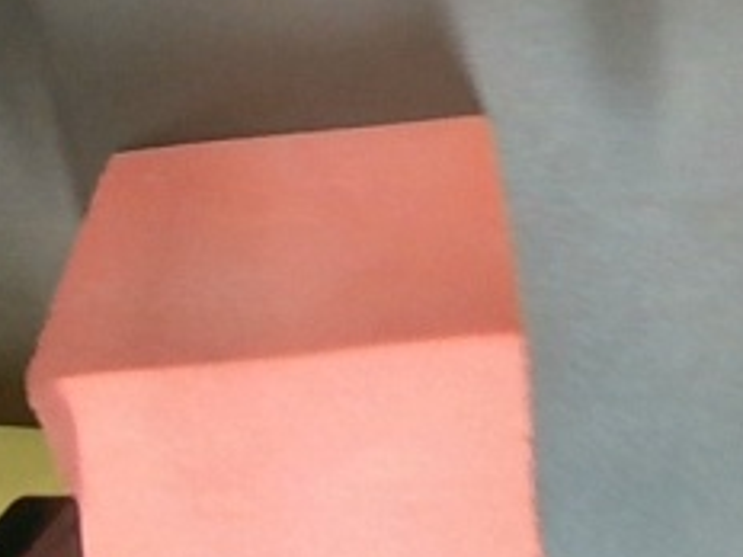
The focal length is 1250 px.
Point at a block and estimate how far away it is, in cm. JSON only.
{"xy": [302, 414], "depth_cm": 14.7}
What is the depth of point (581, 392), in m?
0.229
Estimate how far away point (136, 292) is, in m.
0.158
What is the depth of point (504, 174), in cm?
20.9
